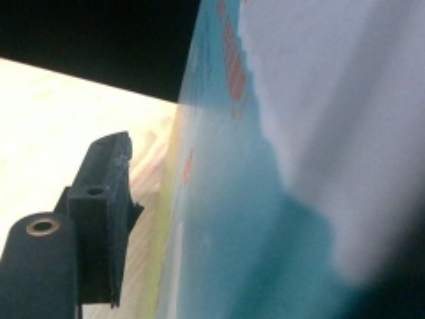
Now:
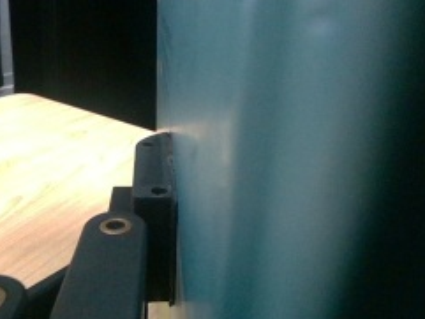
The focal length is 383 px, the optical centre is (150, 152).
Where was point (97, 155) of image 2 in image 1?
[69, 115]
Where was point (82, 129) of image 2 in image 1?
[47, 90]
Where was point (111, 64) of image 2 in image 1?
[56, 17]
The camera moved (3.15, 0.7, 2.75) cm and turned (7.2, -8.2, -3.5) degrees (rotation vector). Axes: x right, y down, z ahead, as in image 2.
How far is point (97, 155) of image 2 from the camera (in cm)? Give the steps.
Match in image 1: (69, 115)
Lens distortion: small
With the camera's turn undone = (69, 115) rotated by (-7.2, 8.2, 3.5) degrees = (126, 160)
Disparity in x = 126 - 97 = 29 px
Pixels from centre = 126 - 150 = -24 px
Depth = (focal length * move right - pixels from centre * move ahead) / disparity = (383 * 3.15 - (-24) * 2.75) / 29 = (1206.45 - (-66)) / 29 = 1272.45 / 29 = 43.9 cm
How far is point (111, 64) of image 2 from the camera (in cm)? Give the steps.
Match in image 1: (56, 17)
Lens distortion: small
With the camera's turn undone = (56, 17) rotated by (-7.2, 8.2, 3.5) degrees = (121, 68)
Disparity in x = 121 - 111 = 10 px
Pixels from centre = 121 - 150 = -29 px
Depth = (focal length * move right - pixels from centre * move ahead) / disparity = (383 * 3.15 - (-29) * 2.75) / 10 = (1206.45 - (-79.75)) / 10 = 1286.2 / 10 = 128.6 cm
